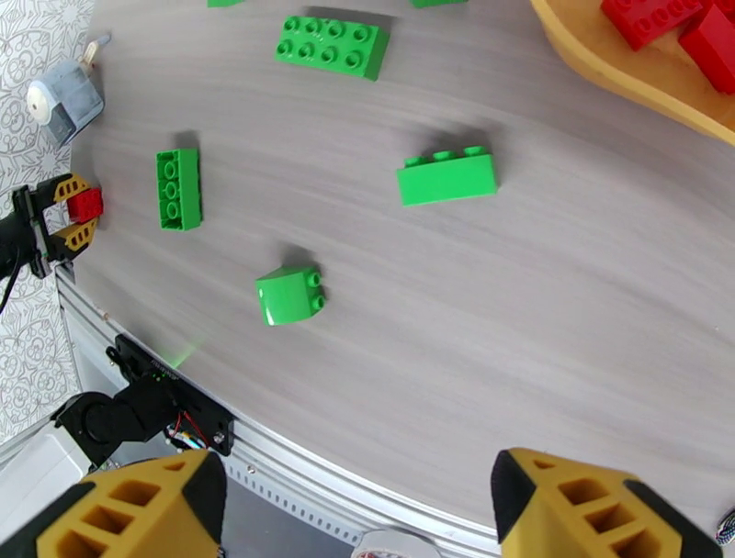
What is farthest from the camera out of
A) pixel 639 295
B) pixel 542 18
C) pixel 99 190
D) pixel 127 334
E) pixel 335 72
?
pixel 127 334

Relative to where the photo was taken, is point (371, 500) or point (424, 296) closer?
point (424, 296)

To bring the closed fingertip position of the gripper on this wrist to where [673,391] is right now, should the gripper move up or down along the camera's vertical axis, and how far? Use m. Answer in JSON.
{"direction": "down", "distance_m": 0.023}

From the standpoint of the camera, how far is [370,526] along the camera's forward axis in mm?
331

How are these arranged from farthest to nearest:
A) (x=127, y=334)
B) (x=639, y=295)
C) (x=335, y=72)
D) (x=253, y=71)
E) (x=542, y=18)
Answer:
1. (x=127, y=334)
2. (x=253, y=71)
3. (x=335, y=72)
4. (x=639, y=295)
5. (x=542, y=18)

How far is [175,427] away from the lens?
1.271 ft

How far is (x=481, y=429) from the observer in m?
0.248

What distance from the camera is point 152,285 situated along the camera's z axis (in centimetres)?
34.6

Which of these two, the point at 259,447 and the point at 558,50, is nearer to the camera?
the point at 558,50

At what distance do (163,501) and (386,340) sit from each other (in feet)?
0.664

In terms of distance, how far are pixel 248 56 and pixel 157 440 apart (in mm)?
496

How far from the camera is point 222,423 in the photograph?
0.353 meters

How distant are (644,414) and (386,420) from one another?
0.192 m

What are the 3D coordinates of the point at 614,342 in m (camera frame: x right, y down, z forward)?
(0.150, 0.036, 0.193)

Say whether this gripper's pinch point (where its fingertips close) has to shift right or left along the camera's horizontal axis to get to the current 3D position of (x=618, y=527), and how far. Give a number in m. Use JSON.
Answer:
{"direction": "right", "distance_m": 0.049}

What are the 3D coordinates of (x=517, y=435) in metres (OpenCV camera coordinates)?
(0.106, 0.106, 0.238)

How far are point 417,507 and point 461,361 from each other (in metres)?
0.161

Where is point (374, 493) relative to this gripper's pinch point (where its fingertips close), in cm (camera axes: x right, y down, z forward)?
(0.7, 14.1, 22.2)

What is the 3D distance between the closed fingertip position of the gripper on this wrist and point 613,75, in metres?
0.154

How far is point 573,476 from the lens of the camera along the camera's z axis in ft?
0.225

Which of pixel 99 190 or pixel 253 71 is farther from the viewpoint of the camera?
pixel 99 190

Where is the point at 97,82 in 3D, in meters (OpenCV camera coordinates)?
(-0.299, -0.225, 0.304)

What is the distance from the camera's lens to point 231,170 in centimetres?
26.3

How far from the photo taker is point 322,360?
0.927 ft

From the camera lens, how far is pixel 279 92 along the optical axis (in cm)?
22.8

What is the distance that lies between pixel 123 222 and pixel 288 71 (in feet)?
0.804

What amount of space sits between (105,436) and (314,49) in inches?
14.69
